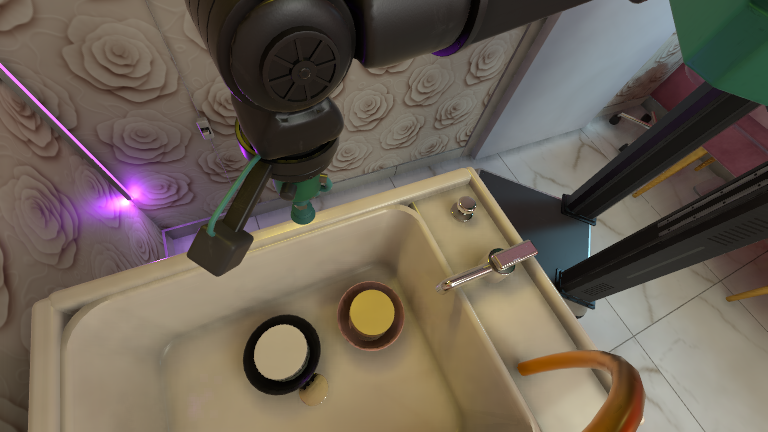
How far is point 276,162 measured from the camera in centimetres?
20.2

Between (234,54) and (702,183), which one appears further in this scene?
(702,183)

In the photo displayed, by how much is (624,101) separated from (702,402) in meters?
1.655

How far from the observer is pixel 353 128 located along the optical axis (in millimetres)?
1156

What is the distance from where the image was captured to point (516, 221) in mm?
1211

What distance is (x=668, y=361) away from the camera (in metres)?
1.284

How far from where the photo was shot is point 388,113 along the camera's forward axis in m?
1.167

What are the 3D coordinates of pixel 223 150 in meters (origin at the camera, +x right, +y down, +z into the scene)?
(-0.499, -0.204, 0.990)

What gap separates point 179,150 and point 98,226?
281 millimetres

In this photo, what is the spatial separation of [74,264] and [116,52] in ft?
1.449

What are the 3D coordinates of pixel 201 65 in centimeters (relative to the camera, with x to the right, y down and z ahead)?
(-43.0, -35.5, 75.0)

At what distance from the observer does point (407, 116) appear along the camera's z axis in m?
1.227

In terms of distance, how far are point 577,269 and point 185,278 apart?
1.075 metres

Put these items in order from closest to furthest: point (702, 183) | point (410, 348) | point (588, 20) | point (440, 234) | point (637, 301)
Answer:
1. point (440, 234)
2. point (410, 348)
3. point (588, 20)
4. point (637, 301)
5. point (702, 183)

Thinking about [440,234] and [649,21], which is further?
[649,21]

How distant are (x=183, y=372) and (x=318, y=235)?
0.310m

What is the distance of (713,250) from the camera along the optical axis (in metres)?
0.703

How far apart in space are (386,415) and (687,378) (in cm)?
144.6

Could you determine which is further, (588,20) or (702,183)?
(702,183)

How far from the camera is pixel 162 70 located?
724mm

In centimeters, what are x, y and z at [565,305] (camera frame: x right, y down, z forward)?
(27.5, 13.6, 48.3)

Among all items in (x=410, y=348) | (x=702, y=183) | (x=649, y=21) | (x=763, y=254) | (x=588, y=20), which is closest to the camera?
(x=410, y=348)

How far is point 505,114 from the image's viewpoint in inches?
55.32
